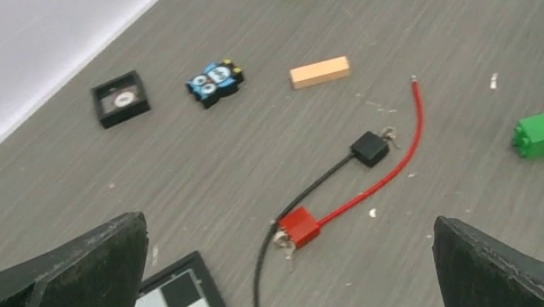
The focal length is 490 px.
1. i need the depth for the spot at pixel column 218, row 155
approximately 61.1 cm
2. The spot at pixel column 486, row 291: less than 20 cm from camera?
yes
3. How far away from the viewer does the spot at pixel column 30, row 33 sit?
approximately 72.0 cm
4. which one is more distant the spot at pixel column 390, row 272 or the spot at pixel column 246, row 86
the spot at pixel column 246, row 86
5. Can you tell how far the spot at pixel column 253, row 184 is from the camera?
approximately 57.5 cm
